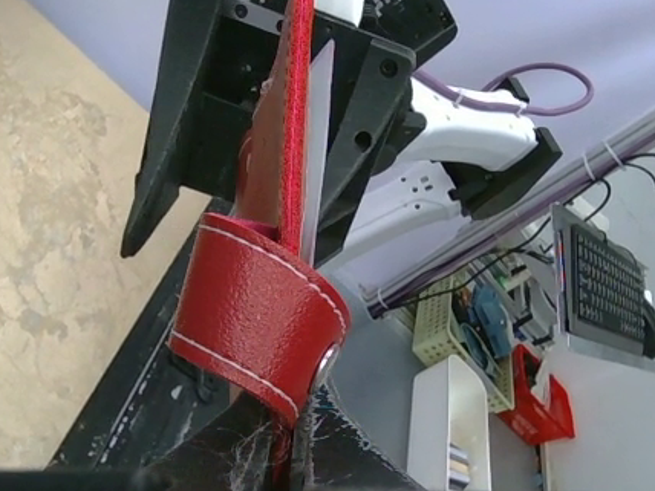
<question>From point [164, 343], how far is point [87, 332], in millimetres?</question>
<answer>92 millimetres</answer>
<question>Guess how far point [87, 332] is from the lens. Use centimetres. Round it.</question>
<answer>60 centimetres</answer>
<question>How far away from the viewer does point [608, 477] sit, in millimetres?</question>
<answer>2829 millimetres</answer>
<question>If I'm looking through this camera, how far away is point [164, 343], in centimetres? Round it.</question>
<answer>67 centimetres</answer>
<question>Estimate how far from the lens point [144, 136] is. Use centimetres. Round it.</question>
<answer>84 centimetres</answer>
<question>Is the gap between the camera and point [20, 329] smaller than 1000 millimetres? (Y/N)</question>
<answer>Y</answer>
